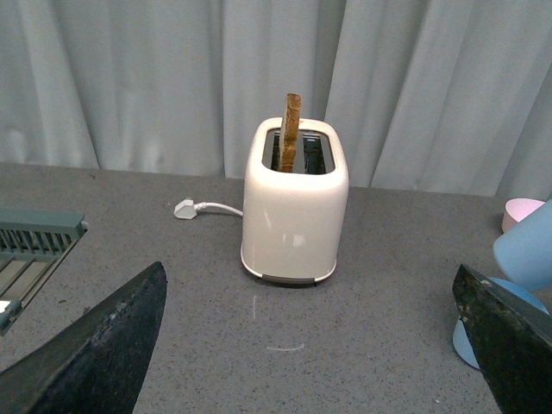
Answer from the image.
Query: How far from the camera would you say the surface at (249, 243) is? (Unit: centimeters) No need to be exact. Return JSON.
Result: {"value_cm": 45}
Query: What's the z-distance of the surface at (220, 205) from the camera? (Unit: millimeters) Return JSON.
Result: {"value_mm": 604}
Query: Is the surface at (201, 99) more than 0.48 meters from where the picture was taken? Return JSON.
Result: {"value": true}
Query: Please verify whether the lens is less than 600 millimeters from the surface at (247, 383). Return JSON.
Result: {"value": true}
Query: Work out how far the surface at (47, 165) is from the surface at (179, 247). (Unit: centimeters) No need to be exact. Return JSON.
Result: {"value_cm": 43}
